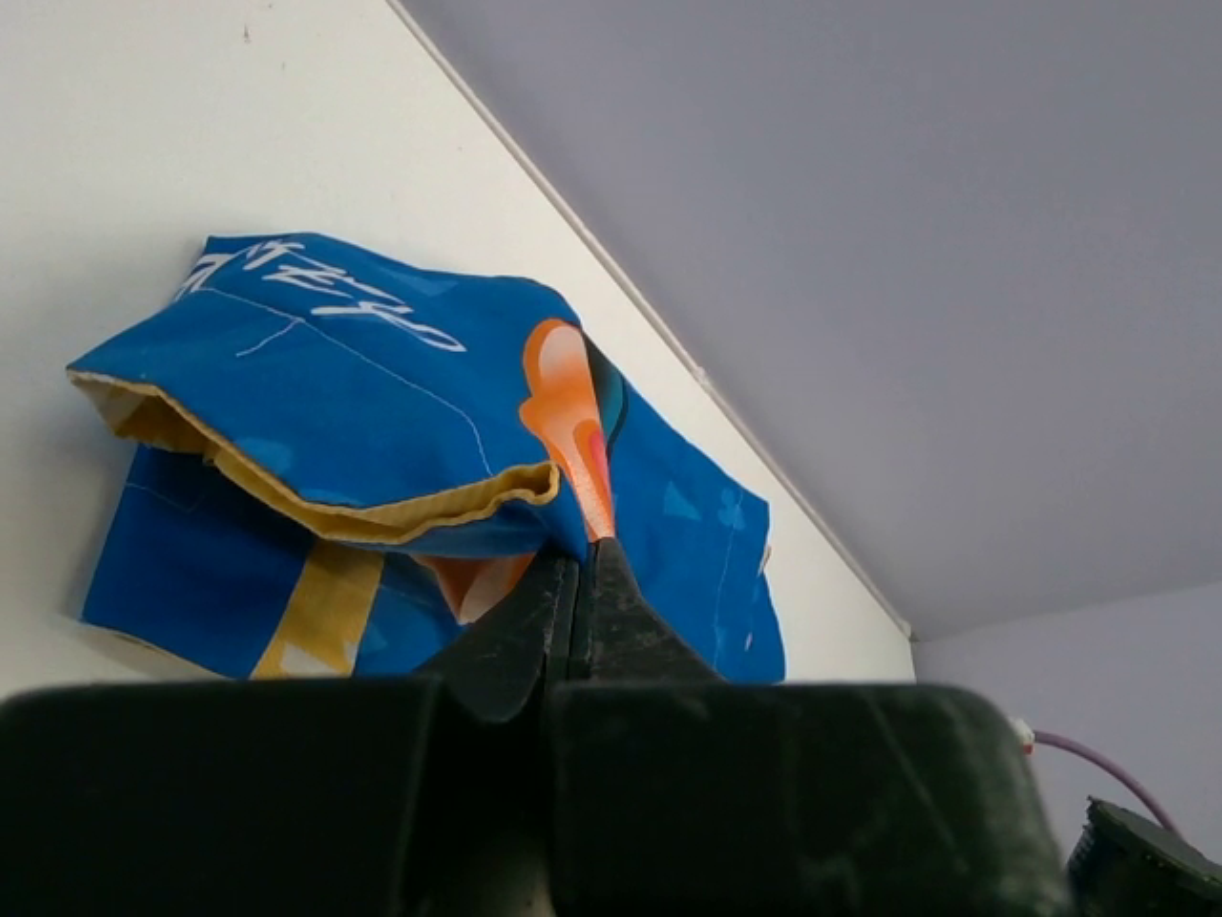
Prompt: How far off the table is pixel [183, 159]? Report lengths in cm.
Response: It's 0.0 cm up.

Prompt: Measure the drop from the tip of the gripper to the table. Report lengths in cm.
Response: The tips are 16.3 cm up.

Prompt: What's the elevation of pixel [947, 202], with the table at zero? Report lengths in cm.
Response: Its height is 24.0 cm.

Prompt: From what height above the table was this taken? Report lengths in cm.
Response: The camera is at 24.7 cm.

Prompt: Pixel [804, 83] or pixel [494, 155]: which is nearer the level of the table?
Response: Pixel [494, 155] is lower.

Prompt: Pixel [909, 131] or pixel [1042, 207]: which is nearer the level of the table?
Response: Pixel [909, 131] is lower.

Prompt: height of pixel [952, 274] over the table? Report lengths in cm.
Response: Its height is 22.2 cm.

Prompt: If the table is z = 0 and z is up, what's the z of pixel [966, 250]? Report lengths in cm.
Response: It's 23.8 cm up.

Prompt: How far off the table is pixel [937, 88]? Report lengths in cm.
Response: Its height is 26.3 cm.

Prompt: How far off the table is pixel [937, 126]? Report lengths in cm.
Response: It's 25.4 cm up.

